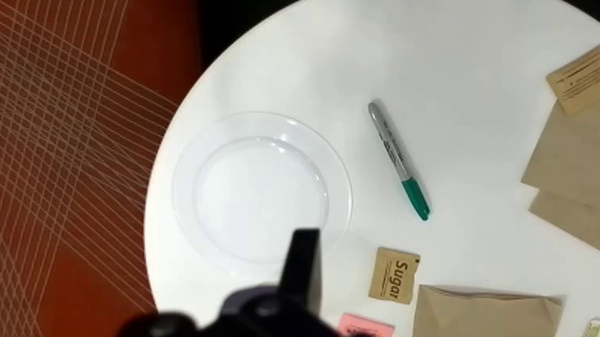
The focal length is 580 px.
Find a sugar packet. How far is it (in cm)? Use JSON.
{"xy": [395, 276], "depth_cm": 64.2}
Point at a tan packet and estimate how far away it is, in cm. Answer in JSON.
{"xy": [586, 79], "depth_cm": 56.3}
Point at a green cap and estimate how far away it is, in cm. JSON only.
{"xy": [416, 199], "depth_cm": 59.9}
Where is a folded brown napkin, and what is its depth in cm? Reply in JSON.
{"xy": [487, 332], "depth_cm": 66.4}
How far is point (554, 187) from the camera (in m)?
0.604
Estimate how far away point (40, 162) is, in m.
0.884
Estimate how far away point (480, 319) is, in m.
0.658
